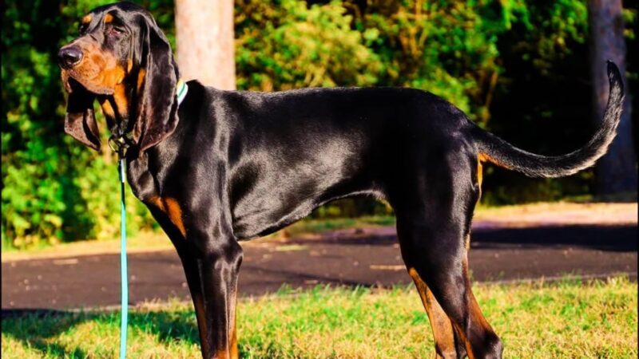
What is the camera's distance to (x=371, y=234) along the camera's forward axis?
14.1 metres

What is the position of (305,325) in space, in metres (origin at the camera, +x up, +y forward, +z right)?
(-0.99, 6.51, -0.09)

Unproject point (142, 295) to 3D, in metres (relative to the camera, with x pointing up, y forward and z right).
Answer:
(-1.12, 9.26, -1.70)

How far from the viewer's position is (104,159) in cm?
1630

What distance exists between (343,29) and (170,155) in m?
13.1

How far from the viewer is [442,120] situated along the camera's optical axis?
187 inches

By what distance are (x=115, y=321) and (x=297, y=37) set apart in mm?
10167

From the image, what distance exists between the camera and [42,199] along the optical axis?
53.3ft

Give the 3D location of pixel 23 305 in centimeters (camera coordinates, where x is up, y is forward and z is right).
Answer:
(-120, 916, -282)

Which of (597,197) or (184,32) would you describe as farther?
(597,197)

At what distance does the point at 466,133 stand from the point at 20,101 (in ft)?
44.1

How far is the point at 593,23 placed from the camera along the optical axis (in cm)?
1830

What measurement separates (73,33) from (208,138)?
12.0 m

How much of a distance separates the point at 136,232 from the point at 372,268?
6530 millimetres

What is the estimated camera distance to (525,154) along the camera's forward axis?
15.9 feet

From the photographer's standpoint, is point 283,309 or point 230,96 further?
point 283,309

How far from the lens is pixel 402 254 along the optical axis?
4.76m

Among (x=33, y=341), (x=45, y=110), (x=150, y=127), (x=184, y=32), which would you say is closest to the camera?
(x=150, y=127)

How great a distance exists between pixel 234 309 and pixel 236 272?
0.19m

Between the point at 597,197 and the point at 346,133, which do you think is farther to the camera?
the point at 597,197

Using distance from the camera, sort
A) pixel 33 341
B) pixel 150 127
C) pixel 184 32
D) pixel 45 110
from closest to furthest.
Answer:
pixel 150 127
pixel 33 341
pixel 184 32
pixel 45 110

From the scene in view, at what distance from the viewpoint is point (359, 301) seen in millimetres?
7402

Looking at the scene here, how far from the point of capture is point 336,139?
4.97 metres
